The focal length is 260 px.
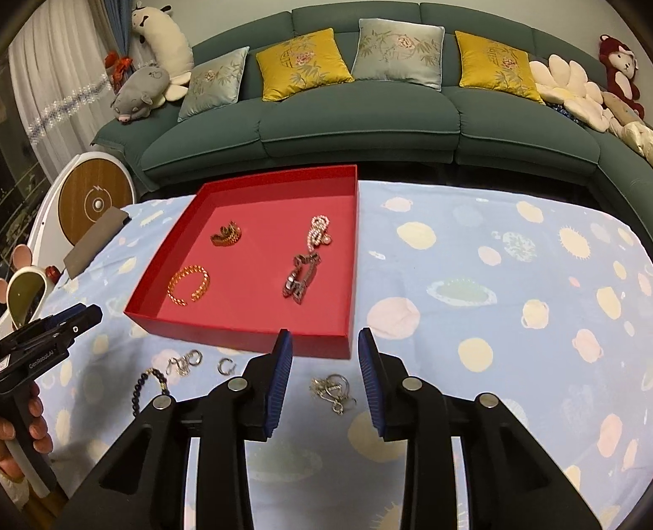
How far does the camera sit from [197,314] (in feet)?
0.858

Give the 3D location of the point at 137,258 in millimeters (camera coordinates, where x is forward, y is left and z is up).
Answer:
(353, 320, 12)

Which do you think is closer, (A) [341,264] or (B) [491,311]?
(B) [491,311]

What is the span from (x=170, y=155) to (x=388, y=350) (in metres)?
1.186

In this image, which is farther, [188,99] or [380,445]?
[188,99]

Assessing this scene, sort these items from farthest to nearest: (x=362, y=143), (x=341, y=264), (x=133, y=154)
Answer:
(x=133, y=154)
(x=362, y=143)
(x=341, y=264)

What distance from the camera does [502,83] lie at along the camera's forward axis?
0.714 meters

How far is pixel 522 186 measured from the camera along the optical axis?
88.0 centimetres

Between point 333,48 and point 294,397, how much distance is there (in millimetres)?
1369

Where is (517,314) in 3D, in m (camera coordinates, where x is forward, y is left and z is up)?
(0.202, -0.188, -0.048)

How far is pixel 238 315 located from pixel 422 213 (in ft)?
0.828

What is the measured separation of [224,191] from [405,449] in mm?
402

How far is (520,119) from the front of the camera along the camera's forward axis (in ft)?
1.983

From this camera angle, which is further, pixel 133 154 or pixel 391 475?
pixel 133 154

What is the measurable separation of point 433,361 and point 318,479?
0.437ft

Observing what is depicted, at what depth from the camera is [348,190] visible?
353 millimetres

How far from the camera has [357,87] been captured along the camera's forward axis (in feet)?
2.838

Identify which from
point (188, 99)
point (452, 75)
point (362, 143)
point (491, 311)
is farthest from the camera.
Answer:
point (188, 99)

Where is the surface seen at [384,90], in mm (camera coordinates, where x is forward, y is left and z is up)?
(795, -218, 655)

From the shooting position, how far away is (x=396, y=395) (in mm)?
67

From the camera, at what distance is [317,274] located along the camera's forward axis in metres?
0.274

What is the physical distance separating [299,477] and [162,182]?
1.391 metres

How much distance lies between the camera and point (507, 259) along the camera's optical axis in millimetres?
245
